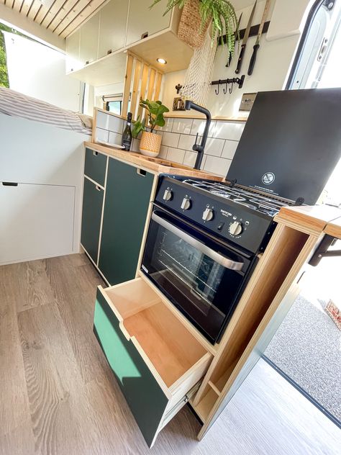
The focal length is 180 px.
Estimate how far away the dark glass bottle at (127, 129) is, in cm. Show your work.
Endpoints: (130, 112), (125, 150)
True size ≈ 33.0 cm
Size in the image = sqrt((130 - 125)^2 + (150 - 112)^2) = 38 px
Depth = focal length * true size / size in the image = 180 * 33.0 / 38 = 156.3 cm
